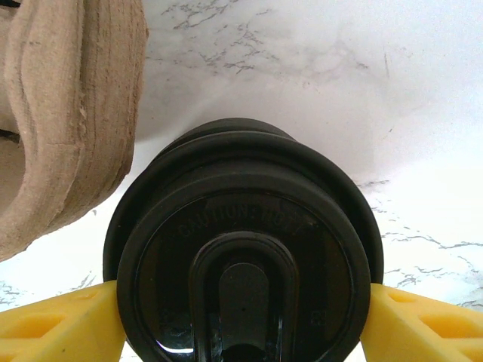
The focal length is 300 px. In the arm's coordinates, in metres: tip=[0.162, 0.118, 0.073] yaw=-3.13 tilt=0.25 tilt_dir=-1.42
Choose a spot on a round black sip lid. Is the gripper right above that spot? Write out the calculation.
Round black sip lid: pixel (244, 246)
Spot straight below the gripper: (242, 296)
Offset right in the image ≈ 0.000 m
Offset up in the image ≈ 0.021 m
Image right, in the arm's axes = (cos(yaw), sin(yaw)) = (cos(-3.13), sin(-3.13)) = (-1.000, -0.012)
Image up, in the arm's axes = (-sin(yaw), cos(yaw)) = (0.012, -1.000)
Move = offset right · image right + offset up · image up = 0.000 · (-1.000, -0.012) + 0.021 · (0.012, -1.000) = (0.000, -0.021) m
Target = tip + move = (0.162, 0.118) + (0.000, -0.021) = (0.162, 0.097) m
Distance to move = √(0.000² + (-0.021)²) = 0.021 m
Lined up (within 0.02 m)? 0.021 ≥ 0.02, so no
